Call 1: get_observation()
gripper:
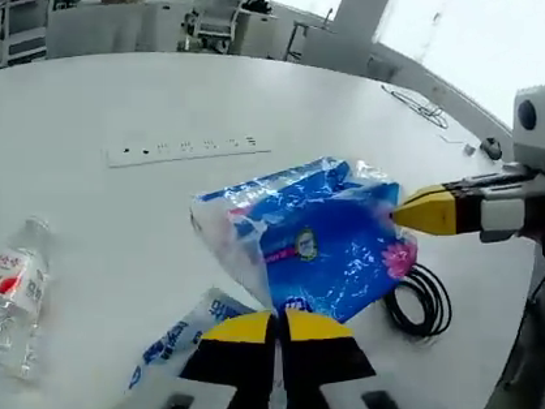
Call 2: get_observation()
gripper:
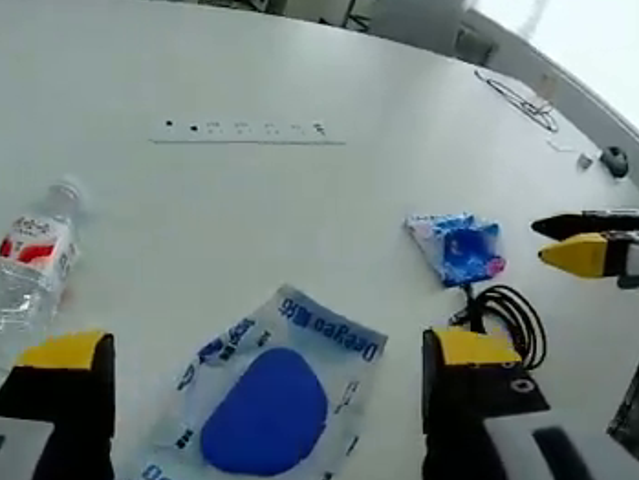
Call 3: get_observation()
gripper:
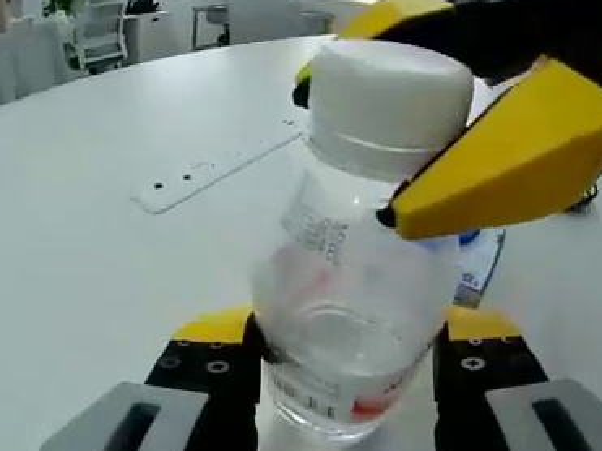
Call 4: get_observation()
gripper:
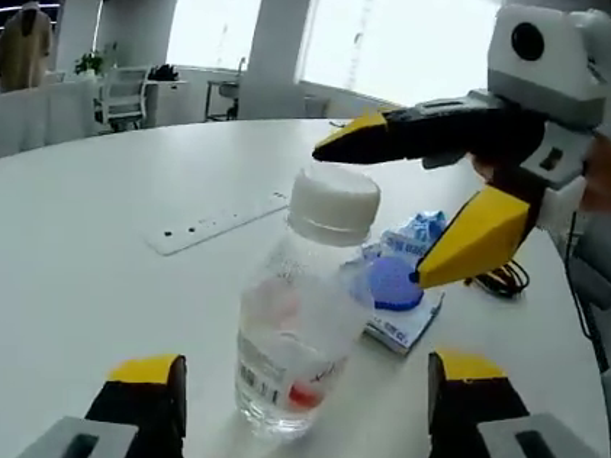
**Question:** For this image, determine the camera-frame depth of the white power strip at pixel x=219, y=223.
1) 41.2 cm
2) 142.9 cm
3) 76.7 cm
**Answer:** 1

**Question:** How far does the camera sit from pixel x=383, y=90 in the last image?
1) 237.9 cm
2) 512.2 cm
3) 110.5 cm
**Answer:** 1

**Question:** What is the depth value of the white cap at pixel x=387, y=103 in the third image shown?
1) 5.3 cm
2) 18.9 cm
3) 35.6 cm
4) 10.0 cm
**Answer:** 1

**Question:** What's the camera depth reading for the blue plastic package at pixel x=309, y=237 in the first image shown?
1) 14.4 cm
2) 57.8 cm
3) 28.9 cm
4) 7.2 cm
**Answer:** 1

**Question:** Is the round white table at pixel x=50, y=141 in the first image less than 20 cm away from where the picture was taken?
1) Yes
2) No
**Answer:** 2

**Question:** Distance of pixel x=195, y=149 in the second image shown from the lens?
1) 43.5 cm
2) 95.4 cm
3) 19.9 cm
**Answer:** 1

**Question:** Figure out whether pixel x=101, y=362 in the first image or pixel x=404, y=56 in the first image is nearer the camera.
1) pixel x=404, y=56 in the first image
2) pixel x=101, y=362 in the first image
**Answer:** 2

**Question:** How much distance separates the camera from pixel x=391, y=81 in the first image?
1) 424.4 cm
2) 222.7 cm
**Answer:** 2

